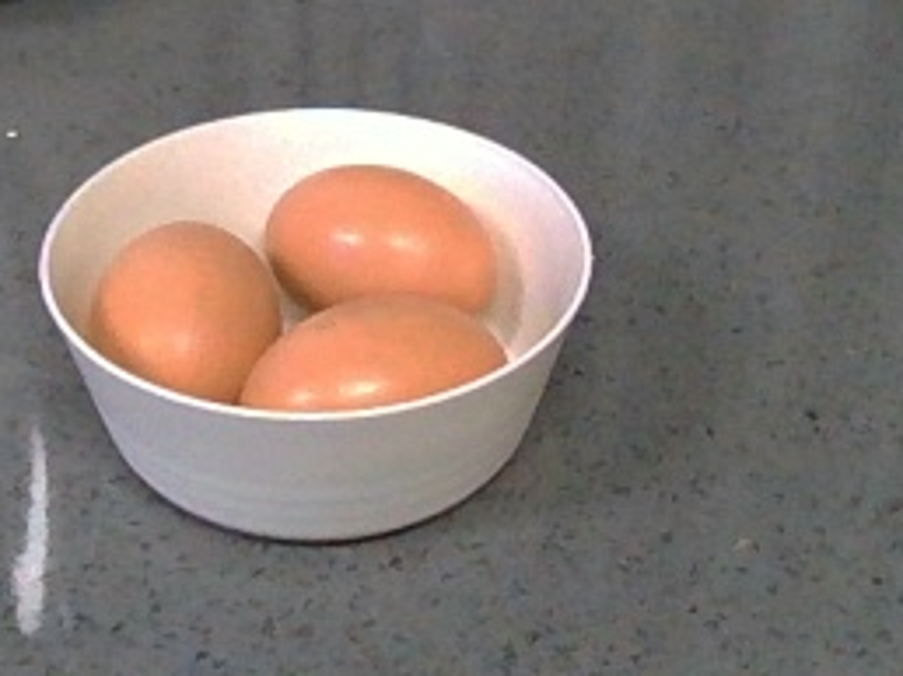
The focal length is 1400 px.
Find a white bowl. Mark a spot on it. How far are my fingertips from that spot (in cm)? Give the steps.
Where the fingertips would meet: at (476, 496), depth ≈ 10.0 cm
White bowl: at (250, 471), depth ≈ 26.8 cm
Forward = object depth − fingertip depth = 26.8 − 10.0 = 16.8 cm
Right of the fingertips ≈ -3.0 cm
Down from the fingertips ≈ 3.3 cm
Distance = √(forward² + right² + down²) = √(16.8² + (-3.0)² + 3.3²) = 17.4 cm
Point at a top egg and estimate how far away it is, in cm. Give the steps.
Position in the image: (358, 232)
Edges: (267, 238), (488, 238)
Apparent span = 488 − 267 = 221 px
True span ≈ 5.2 cm
Distance from the camera = focal length × true span / apparent span = 1400 × 5.2 / 221 = 32.9 cm
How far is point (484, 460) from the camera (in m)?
0.289
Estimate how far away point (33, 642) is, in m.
0.268
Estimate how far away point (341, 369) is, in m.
0.272
